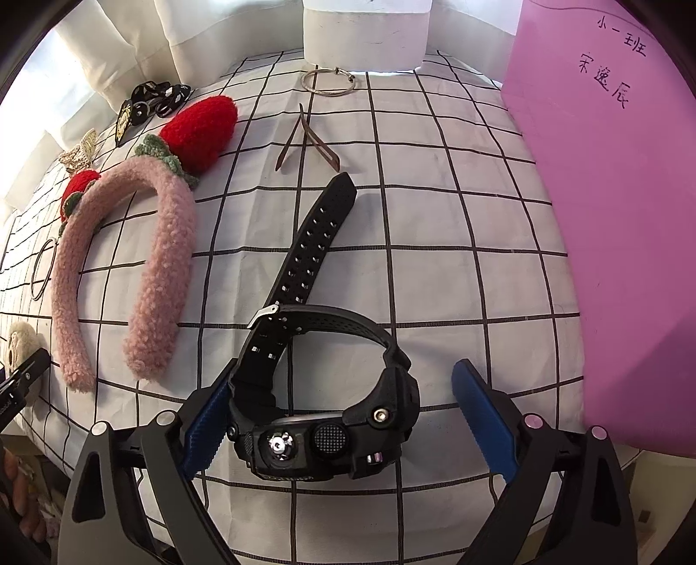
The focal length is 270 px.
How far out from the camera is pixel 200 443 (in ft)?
0.217

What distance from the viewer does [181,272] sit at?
4.53 inches

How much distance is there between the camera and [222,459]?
0.322ft

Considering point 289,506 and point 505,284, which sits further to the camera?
point 505,284

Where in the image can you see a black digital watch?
(322, 417)

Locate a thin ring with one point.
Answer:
(329, 83)

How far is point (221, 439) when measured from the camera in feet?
0.262

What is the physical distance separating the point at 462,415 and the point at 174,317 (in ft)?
0.473

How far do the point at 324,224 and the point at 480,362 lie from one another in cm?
9.9

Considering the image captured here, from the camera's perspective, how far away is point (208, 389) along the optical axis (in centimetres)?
8.4

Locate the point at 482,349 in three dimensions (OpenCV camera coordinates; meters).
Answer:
(0.063, 0.027, 0.115)

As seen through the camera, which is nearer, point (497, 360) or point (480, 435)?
point (480, 435)

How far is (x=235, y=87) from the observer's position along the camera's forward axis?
0.598ft

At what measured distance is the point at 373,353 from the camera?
116mm

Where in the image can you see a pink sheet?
[609,217]

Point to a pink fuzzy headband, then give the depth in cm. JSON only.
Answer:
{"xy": [161, 261], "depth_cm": 10.4}

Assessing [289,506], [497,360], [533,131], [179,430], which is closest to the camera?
[179,430]

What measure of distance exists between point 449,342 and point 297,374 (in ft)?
0.231

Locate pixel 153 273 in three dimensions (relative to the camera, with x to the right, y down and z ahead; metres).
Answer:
(-0.092, -0.010, 0.101)

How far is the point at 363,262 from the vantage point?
12.8 cm

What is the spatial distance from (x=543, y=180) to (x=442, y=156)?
0.254ft
